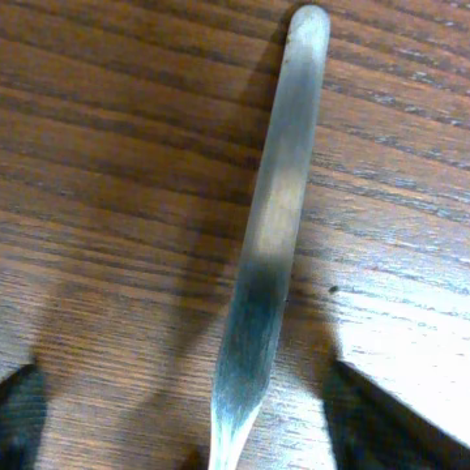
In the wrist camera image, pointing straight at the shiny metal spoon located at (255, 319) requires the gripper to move up.
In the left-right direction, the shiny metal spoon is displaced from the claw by 0.013m to the right.
